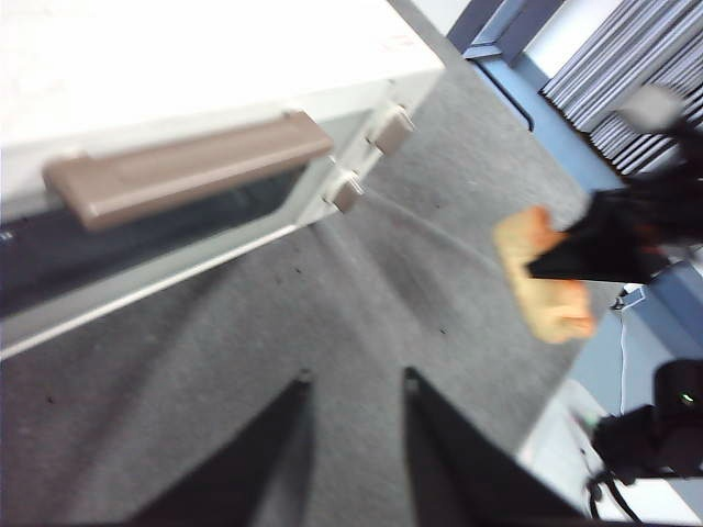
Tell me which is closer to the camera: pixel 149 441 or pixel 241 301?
pixel 149 441

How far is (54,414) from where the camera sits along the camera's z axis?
11.92 inches

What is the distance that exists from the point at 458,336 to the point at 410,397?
17.10 inches

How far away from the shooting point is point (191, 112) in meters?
0.207

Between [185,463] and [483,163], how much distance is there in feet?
1.963

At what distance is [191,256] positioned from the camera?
35.8 centimetres

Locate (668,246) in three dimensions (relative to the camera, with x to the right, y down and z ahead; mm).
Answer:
(203, -12, 330)

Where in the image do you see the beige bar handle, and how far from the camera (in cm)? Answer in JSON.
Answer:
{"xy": [181, 169], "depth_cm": 20.2}

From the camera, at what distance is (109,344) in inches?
13.42

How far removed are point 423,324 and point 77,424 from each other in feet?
1.026

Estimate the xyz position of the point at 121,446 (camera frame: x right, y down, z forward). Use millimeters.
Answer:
(-148, 113, 311)

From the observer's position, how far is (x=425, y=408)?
0.312 ft

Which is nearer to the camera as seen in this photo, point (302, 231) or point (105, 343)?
point (105, 343)

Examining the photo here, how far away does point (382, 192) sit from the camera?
0.590m

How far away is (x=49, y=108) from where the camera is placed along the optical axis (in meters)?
0.172

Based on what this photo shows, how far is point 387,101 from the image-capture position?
1.119 ft

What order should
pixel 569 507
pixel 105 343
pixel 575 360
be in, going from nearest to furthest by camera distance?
pixel 569 507, pixel 105 343, pixel 575 360

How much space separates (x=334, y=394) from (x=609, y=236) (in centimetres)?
24.0
